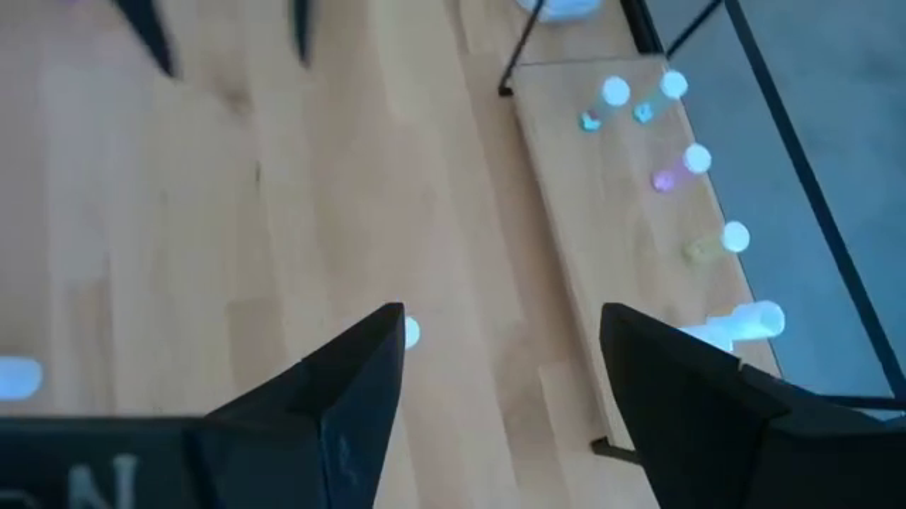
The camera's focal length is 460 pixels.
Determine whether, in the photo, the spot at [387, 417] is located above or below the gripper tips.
Below.
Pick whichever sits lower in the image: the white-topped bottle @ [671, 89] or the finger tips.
The finger tips.
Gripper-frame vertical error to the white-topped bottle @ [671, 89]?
Up 1.8 inches.
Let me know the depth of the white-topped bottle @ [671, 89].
17.7 inches.
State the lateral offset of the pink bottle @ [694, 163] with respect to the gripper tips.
Right 8.6 inches.
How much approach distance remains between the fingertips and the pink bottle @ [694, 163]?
13.3 inches.
